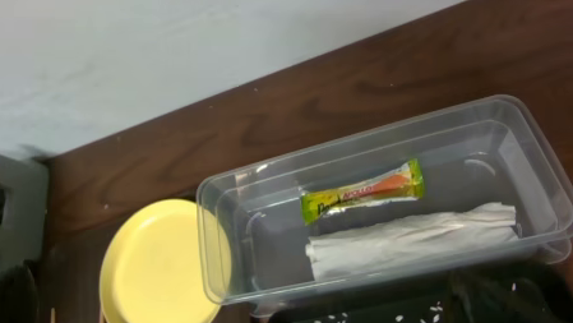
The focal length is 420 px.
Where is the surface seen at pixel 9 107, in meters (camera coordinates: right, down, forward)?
(-0.391, -0.076, 0.538)

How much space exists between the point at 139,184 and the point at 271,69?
25.6cm

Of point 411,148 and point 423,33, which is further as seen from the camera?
point 423,33

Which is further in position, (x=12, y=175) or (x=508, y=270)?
(x=12, y=175)

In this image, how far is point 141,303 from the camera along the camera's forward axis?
51.1cm

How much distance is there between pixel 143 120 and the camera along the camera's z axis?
634 millimetres

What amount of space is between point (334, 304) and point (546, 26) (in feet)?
1.333

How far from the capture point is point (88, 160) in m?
0.642

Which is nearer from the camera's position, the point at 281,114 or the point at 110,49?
the point at 110,49

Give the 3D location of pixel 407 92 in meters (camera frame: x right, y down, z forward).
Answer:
(0.148, -0.086, 0.534)

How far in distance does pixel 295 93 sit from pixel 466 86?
0.689ft

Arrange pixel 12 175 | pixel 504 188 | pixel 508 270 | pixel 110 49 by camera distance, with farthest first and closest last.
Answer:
pixel 12 175 → pixel 110 49 → pixel 504 188 → pixel 508 270

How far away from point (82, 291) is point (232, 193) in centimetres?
27.0

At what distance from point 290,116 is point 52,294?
41.8 centimetres

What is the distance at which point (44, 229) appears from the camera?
0.611 meters

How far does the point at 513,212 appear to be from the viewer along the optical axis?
42.4 centimetres

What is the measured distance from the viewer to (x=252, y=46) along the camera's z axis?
549 millimetres

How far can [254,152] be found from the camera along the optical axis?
0.560m

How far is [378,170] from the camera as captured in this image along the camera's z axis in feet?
1.611

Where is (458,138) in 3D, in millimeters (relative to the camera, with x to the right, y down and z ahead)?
(184, -25, 472)

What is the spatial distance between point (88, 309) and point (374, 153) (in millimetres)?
420

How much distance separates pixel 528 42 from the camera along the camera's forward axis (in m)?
0.516

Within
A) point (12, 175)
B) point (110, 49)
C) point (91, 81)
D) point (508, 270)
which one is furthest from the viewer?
point (12, 175)
